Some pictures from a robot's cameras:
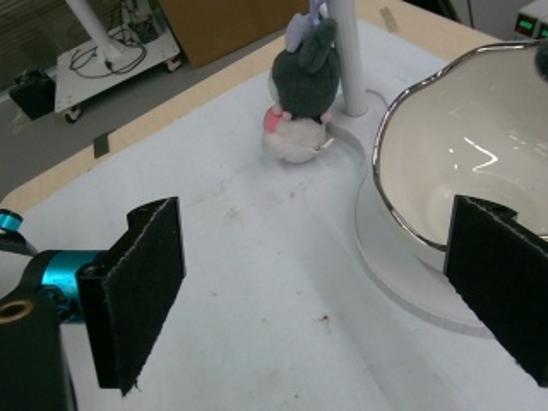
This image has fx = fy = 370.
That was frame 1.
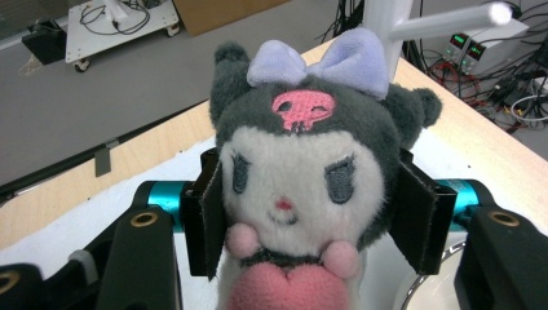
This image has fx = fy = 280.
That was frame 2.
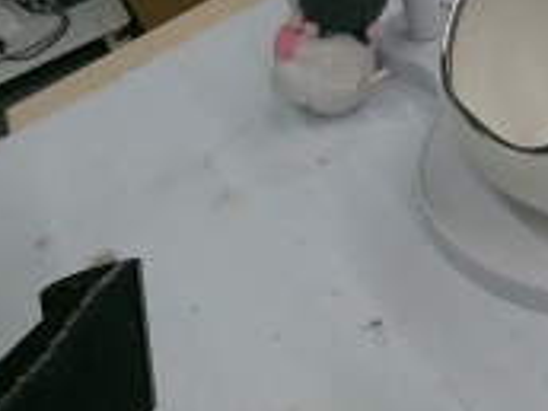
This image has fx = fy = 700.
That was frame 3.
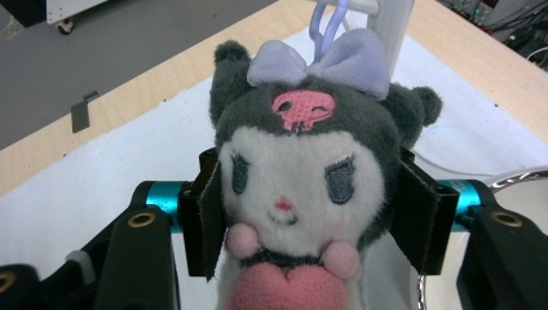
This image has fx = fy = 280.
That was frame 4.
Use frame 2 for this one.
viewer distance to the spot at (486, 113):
103.2 centimetres
